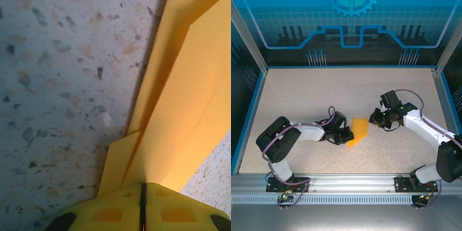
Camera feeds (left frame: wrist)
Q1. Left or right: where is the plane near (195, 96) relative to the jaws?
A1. Right.

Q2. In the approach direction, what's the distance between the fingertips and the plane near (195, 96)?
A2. 2.0 cm.

